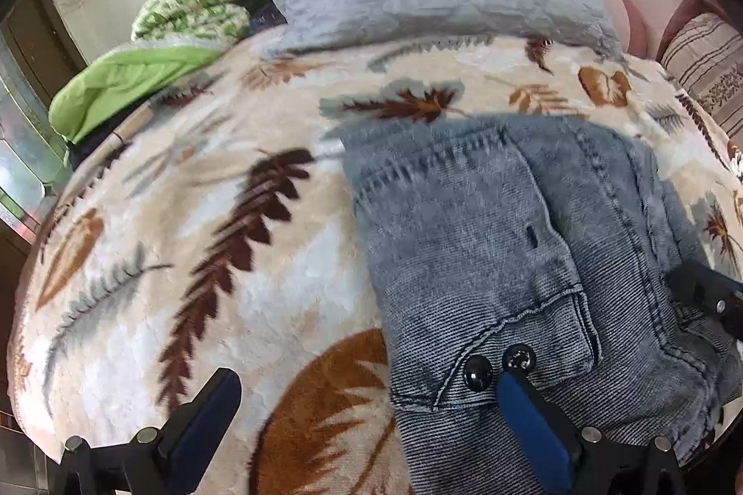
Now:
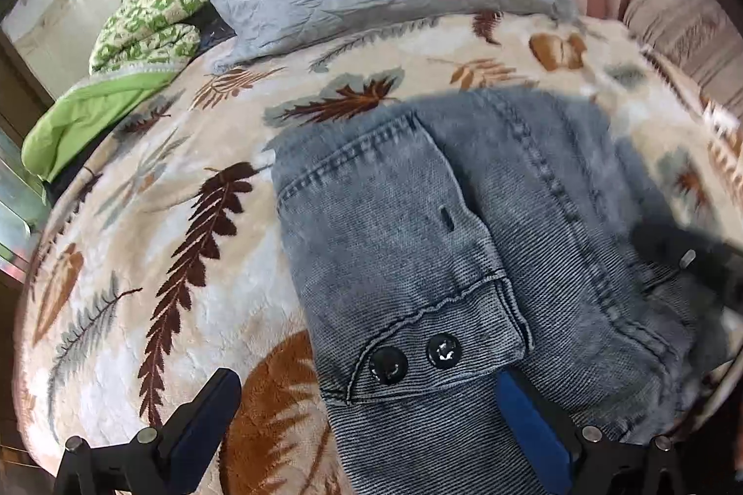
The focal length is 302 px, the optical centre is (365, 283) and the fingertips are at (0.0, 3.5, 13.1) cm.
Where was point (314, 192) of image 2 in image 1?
[402, 187]
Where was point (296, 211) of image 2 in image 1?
[382, 205]
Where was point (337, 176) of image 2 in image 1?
[427, 175]
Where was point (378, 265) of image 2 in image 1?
[467, 271]
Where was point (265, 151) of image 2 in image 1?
[326, 140]
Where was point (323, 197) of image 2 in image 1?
[412, 195]
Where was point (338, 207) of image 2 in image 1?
[428, 207]
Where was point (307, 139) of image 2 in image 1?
[386, 133]
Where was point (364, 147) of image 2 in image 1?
[455, 151]
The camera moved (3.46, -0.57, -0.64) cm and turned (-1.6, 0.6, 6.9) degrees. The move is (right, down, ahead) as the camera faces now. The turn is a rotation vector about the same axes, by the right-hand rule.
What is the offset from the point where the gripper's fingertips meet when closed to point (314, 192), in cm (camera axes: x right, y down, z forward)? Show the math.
Same point in image 1: (402, 187)
Lens distortion: small
With the camera's turn undone = (402, 187) rotated by (1.6, -0.6, -6.9) degrees = (387, 174)
Shift in x = 387 - 314 = 73 px
Pixels from centre = 387 - 365 = 22 px
Depth = (focal length * move right - pixels from centre * move ahead) / shift = (302 * 3.46 - 22 * (-0.64)) / 73 = (1044.92 - (-14.08)) / 73 = 1059 / 73 = 14.5 cm
Right of the camera: about -2.6 cm
Down from the camera: about -4.6 cm
From the fingertips = (right, down, depth) - fingertips = (-2.6, -4.6, 14.5) - (0.0, 3.5, 13.1) = (-2.6, -8.1, 1.4) cm
Between the fingers? no
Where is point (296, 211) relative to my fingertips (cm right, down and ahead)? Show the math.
Same point in image 1: (382, 205)
Lens distortion: small
With the camera's turn undone = (382, 205) rotated by (1.6, -0.6, -6.9) degrees = (369, 195)
Shift in x = 369 - 296 = 73 px
Pixels from centre = 369 - 365 = 4 px
Depth = (focal length * move right - pixels from centre * move ahead) / shift = (302 * 3.46 - 4 * (-0.64)) / 73 = (1044.92 - (-2.56)) / 73 = 1047.48 / 73 = 14.3 cm
Right of the camera: about -3.4 cm
Down from the camera: about -3.5 cm
From the fingertips = (right, down, depth) - fingertips = (-3.4, -3.5, 14.3) - (0.0, 3.5, 13.1) = (-3.4, -7.0, 1.2) cm
Between the fingers? no
